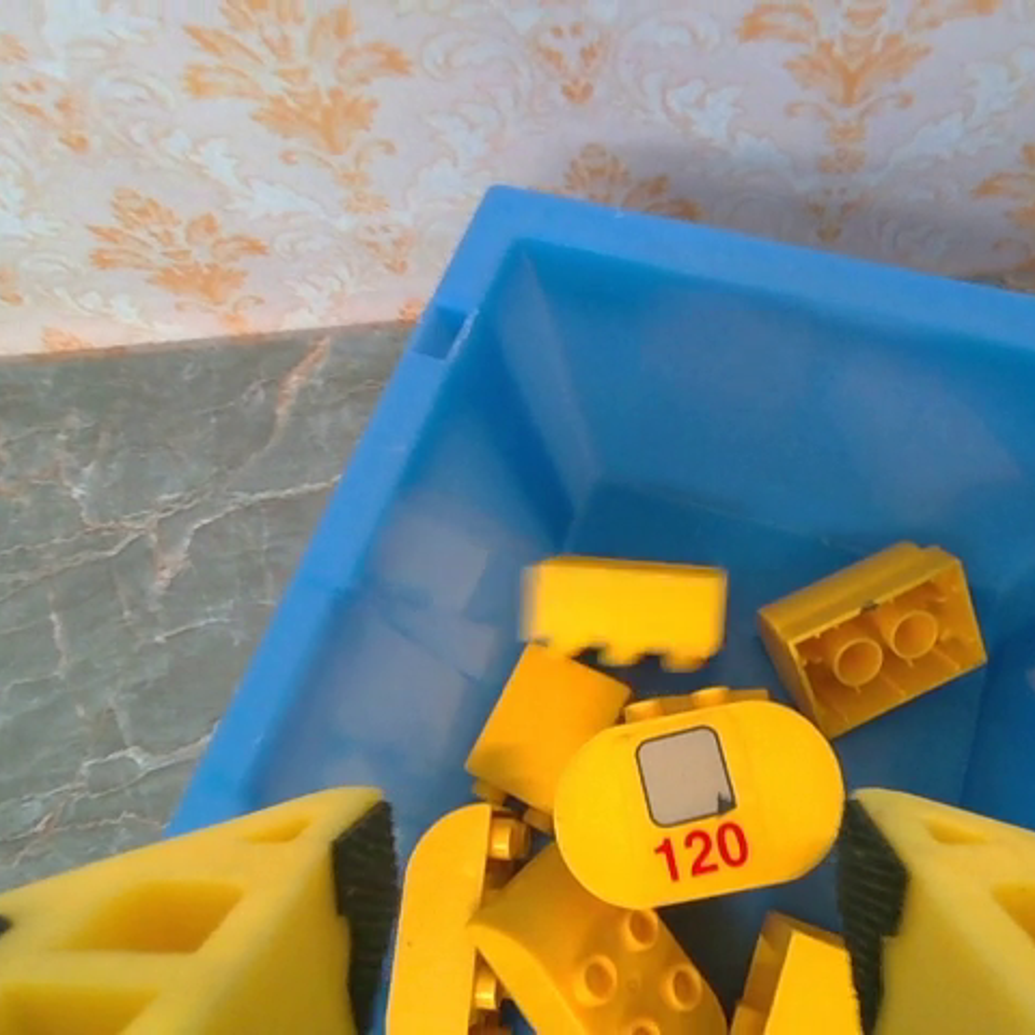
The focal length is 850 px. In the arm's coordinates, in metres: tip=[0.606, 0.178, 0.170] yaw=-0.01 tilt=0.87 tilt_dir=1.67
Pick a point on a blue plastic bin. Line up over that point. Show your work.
Blue plastic bin: at (622, 387)
Going straight down, the gripper lands at: (675, 851)
Gap right in the picture ≈ -0.009 m
Gap up in the picture ≈ 0.105 m
Picture right, in the arm's axes = (cos(yaw), sin(yaw)) = (cos(-0.01), sin(-0.01)) = (1.000, -0.010)
Picture up, in the arm's axes = (-sin(yaw), cos(yaw)) = (0.010, 1.000)
Move = gap right × picture right + gap up × picture up = -0.009 × (1.000, -0.010) + 0.105 × (0.010, 1.000) = (-0.008, 0.105) m
Target = tip + move = (0.606, 0.178) + (-0.008, 0.105) = (0.598, 0.283) m
Distance to move = √((-0.008)² + 0.105²) = 0.105 m
Lined up before moving (within 0.02 m)? 0.105 ≥ 0.02, so no
